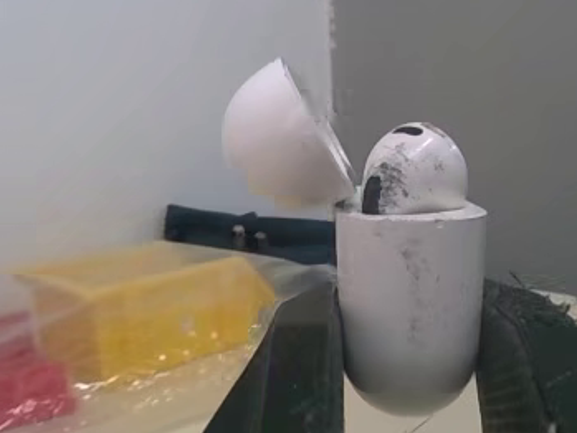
Quick one: how much further out is the spot at (156, 362) than the spot at (362, 366)?
Answer: Approx. 41.7 cm
Estimate the true distance between the spot at (427, 17) and the spot at (465, 247).
Answer: Approx. 83.1 cm
what is distance of the spot at (478, 232) to the camera
Answer: Approx. 8.3 cm
quick q: the spot at (427, 17) under 46 cm from the cam?
Answer: No
Not the pixel distance, the real one: how far is the spot at (478, 232) from the spot at (90, 331)?
Answer: Approx. 44.8 cm
